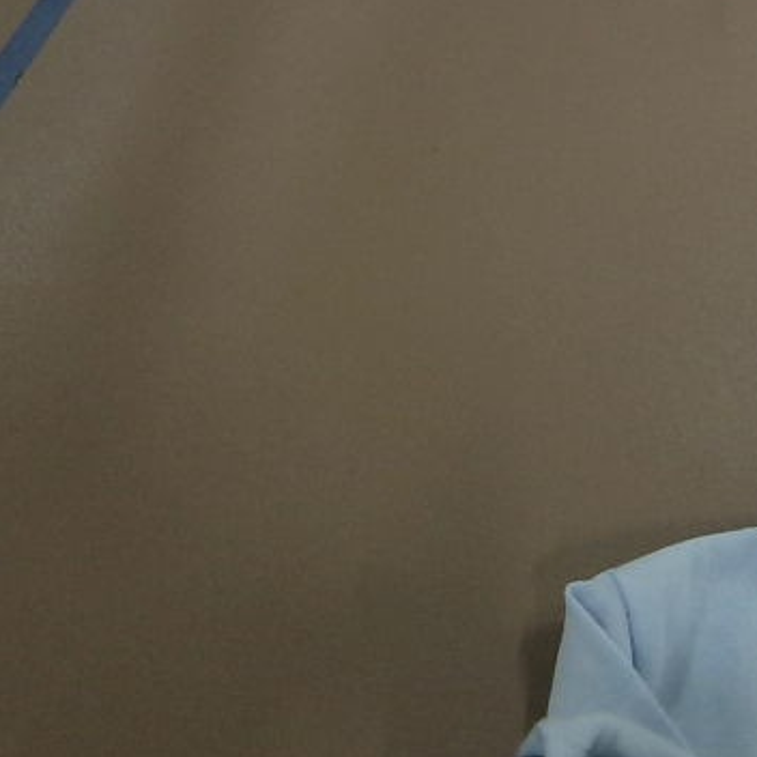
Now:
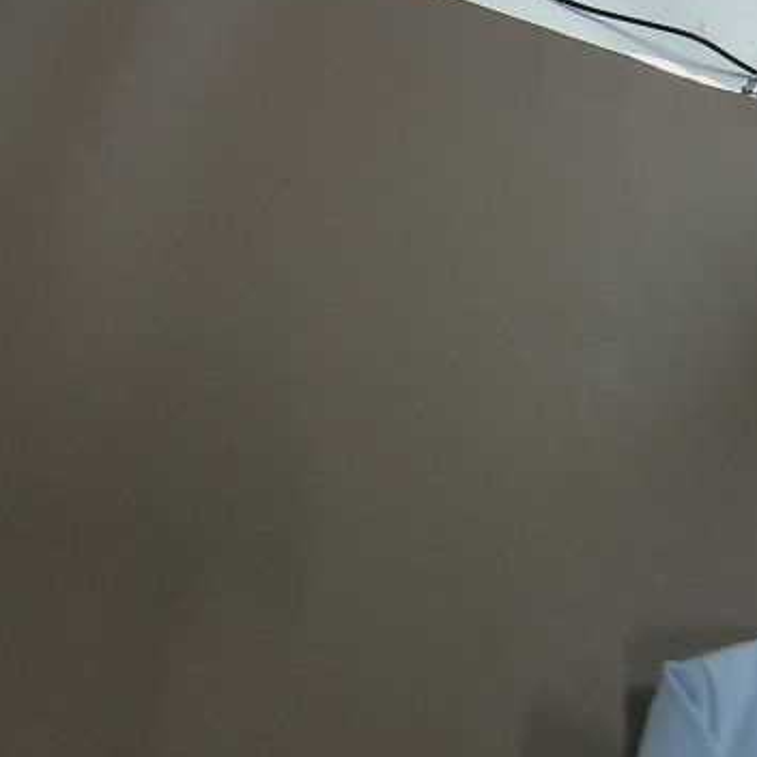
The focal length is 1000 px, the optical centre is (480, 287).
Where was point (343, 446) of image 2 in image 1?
[505, 451]
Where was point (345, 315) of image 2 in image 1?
[504, 298]
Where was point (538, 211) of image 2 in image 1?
[731, 174]
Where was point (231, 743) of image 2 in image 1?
out of view
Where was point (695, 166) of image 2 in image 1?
out of view
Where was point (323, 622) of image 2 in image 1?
[487, 667]
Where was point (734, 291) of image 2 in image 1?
out of view
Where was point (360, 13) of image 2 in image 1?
out of view
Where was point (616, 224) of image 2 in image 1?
out of view
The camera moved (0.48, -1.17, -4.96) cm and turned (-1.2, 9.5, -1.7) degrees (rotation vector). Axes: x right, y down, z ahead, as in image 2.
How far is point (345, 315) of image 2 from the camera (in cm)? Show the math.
Same point in image 1: (504, 298)
Lens distortion: small
Corrected for the turn = (504, 298) rotated by (1.2, -9.5, 1.7) degrees = (337, 275)
Disparity in y = 275 − 315 = -40 px
Pixels from centre = 275 − 287 = -12 px
Depth = (focal length × move down − pixels from centre × move ahead) ÷ disparity = (1000 × (-1.17) − (-12) × (-4.96)) ÷ (-40) = (-1170 − 59.52) ÷ (-40) = -1229.52 ÷ (-40) = 30.7 cm
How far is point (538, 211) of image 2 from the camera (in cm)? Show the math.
Same point in image 1: (731, 174)
Lens distortion: small
Corrected for the turn = (731, 174) rotated by (1.2, -9.5, 1.7) degrees = (564, 161)
Disparity in y = 161 − 211 = -50 px
Pixels from centre = 161 − 287 = -126 px
Depth = (focal length × move down − pixels from centre × move ahead) ÷ disparity = (1000 × (-1.17) − (-126) × (-4.96)) ÷ (-50) = (-1170 − 624.96) ÷ (-50) = -1794.96 ÷ (-50) = 35.9 cm
